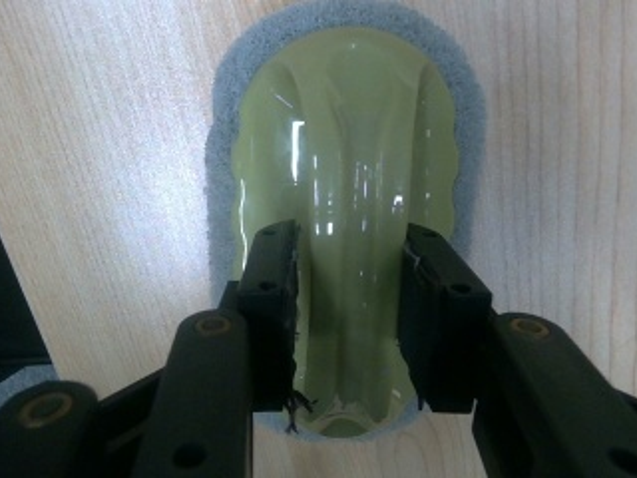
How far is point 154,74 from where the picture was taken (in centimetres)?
13.4

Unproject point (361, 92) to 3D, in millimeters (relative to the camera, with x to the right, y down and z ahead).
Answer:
(8, -28, 83)

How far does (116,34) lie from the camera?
5.14 inches

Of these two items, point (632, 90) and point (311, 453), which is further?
point (311, 453)

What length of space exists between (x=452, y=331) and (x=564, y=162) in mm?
101

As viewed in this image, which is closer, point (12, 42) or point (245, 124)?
point (245, 124)

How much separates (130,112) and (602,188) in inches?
6.28

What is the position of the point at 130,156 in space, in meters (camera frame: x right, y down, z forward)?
(-0.062, -0.027, 0.141)

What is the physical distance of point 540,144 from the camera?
145mm

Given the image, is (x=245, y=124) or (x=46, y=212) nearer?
(x=245, y=124)

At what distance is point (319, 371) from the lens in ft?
0.315

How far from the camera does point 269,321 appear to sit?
0.075 meters

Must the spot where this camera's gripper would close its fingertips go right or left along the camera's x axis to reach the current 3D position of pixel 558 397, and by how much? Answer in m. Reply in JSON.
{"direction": "right", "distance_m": 0.027}

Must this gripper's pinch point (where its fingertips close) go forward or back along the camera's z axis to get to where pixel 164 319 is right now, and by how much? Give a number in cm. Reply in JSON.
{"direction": "forward", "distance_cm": 4.5}

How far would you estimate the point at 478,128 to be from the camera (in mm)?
125

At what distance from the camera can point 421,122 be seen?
0.113m

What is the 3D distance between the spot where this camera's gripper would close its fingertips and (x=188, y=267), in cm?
6.4

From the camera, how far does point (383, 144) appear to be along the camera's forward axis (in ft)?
0.276

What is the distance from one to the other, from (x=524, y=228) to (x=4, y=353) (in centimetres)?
26.0

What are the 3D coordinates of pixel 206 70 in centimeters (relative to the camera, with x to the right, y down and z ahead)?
(-3.5, -5.3, 13.5)

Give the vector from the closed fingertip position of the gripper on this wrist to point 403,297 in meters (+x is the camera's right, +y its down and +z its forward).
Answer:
(0.013, 0.006, -0.021)

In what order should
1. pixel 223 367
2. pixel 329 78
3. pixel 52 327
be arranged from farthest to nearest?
pixel 52 327
pixel 329 78
pixel 223 367

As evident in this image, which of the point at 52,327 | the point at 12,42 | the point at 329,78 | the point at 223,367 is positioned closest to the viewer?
the point at 223,367

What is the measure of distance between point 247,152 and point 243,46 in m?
0.039

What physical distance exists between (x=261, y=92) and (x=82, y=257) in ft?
0.329

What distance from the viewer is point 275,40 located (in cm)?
11.4

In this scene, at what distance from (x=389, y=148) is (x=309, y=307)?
0.120 feet
